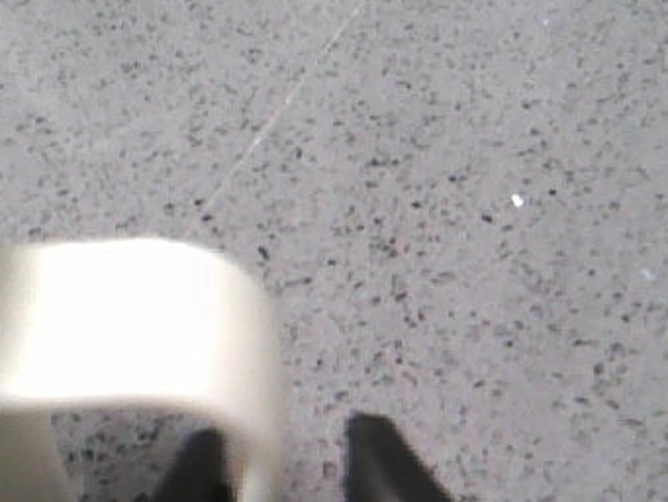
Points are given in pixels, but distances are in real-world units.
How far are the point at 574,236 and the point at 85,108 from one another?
0.12 m

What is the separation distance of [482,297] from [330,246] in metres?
0.03

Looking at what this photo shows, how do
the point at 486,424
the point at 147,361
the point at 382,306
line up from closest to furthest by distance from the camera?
the point at 147,361 < the point at 486,424 < the point at 382,306

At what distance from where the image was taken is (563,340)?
177mm

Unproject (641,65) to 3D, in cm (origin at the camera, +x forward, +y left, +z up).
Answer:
(23.7, -7.5, 4.5)

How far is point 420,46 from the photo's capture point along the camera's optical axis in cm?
24.5

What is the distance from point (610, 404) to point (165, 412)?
0.08m

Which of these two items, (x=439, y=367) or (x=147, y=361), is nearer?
(x=147, y=361)

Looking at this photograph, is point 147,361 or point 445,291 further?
point 445,291

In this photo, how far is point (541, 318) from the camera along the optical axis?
181 mm

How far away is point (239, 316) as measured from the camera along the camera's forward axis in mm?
67

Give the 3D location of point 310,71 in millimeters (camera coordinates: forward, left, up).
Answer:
(238, 6, 45)

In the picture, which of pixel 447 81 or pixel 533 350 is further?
pixel 447 81

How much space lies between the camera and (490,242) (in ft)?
0.64

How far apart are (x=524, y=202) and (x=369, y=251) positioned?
0.117ft

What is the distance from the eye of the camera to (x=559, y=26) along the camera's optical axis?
250 mm

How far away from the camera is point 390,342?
0.580ft

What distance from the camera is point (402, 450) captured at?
0.346 ft

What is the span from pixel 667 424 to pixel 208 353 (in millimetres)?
122

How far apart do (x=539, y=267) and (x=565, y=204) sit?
0.065 ft

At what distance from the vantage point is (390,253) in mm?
194

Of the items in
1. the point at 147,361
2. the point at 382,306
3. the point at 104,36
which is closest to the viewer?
the point at 147,361

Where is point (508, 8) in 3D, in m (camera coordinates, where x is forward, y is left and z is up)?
(0.256, -0.046, 0.064)
